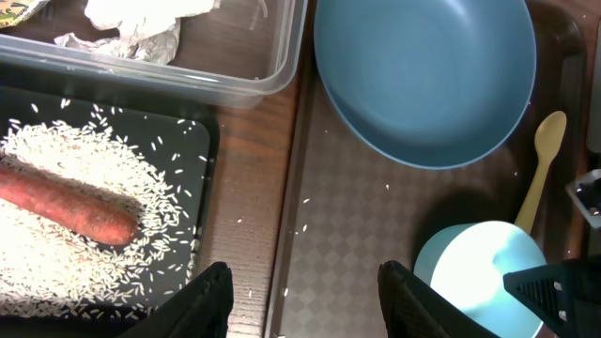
<question>can u tell if the carrot is left or right of gripper
[1] left [2] right</question>
<answer>1</answer>
<question>Q: lateral offset of the yellow spoon from the end effector's fingertips.
[1] 26.1 centimetres right [2] 26.1 centimetres left</question>
<answer>1</answer>
<question>gripper axis vs the black tray near (368, 206): inside 5 centimetres?
[1] No [2] Yes</question>
<answer>1</answer>
<question>Given the gripper's current pointing direction, how far ahead of the fingertips is the black tray near (368, 206)?
[1] 8.3 centimetres [2] 16.9 centimetres</question>
<answer>2</answer>
<question>By how much should the gripper move forward to bring its tips level with the yellow spoon?
[1] 13.4 centimetres [2] 23.3 centimetres [3] 7.7 centimetres [4] 40.5 centimetres</question>
<answer>2</answer>
<question>Tell me the distance from the viewpoint to the carrot.
[1] 13.2 centimetres [2] 21.1 centimetres [3] 8.2 centimetres</question>
<answer>2</answer>
